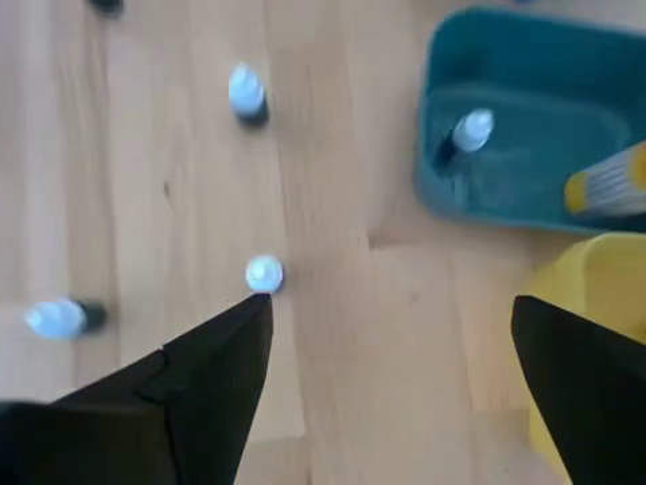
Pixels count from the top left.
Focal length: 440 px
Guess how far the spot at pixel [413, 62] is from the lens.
around 27.0 centimetres
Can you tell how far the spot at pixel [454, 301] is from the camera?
around 24.9 centimetres
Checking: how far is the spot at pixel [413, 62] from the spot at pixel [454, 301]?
around 14.9 centimetres
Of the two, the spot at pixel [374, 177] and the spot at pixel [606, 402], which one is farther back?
the spot at pixel [374, 177]
